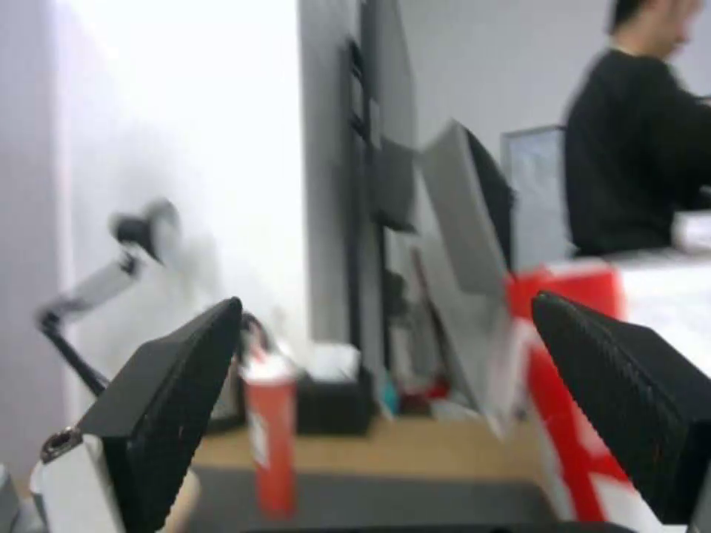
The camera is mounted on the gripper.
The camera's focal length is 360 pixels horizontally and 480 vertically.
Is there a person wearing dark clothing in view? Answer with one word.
Yes

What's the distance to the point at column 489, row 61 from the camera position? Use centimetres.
Approx. 304.4 cm

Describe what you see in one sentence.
Between my two dark gripper fingers is a blurry view of a tabletop with a red cylindrical container with a pale top, a jointed arm like a desk lamp on the left, red and white material on the right, and a person in a black top in the background.

